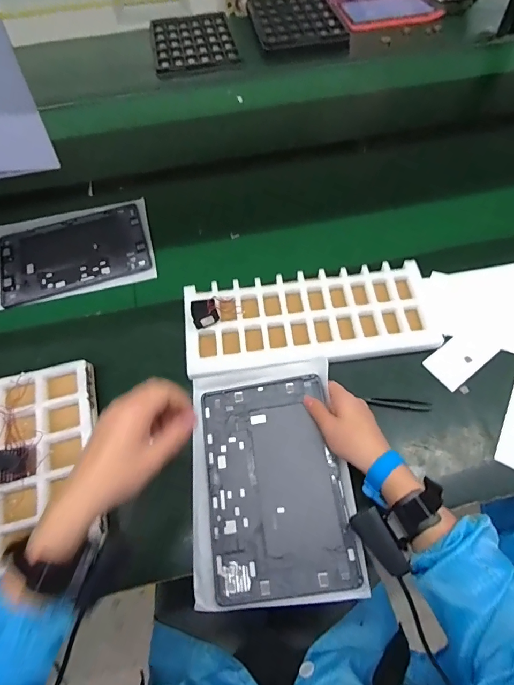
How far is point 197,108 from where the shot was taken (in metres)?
0.94

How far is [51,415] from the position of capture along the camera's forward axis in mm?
561

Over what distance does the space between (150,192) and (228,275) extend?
0.28m

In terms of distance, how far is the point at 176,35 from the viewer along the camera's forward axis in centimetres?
111.6

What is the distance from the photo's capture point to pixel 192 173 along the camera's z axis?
788 millimetres

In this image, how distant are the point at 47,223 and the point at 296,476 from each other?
0.65 metres

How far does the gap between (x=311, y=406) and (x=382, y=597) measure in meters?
0.35

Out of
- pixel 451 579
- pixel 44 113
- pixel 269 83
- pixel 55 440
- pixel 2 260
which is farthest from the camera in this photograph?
pixel 269 83

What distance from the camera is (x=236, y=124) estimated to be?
0.96m

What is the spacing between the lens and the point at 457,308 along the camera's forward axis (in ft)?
2.09

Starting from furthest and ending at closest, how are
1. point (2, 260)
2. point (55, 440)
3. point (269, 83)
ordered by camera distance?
point (269, 83), point (2, 260), point (55, 440)

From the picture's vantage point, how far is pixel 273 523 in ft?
1.61

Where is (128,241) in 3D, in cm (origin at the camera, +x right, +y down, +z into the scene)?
(-23.3, -18.2, 73.0)

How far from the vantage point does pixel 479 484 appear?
513 millimetres

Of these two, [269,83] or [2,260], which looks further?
[269,83]

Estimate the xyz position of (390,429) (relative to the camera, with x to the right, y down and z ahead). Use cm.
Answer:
(18.8, 12.2, 56.7)

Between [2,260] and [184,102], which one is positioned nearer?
[2,260]

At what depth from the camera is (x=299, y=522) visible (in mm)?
487

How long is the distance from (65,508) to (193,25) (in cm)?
130.7

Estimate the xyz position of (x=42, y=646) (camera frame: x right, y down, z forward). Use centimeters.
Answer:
(-17.3, 24.5, 32.5)

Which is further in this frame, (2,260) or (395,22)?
(395,22)

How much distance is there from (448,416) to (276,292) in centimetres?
30.6

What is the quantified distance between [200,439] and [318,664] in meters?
0.31
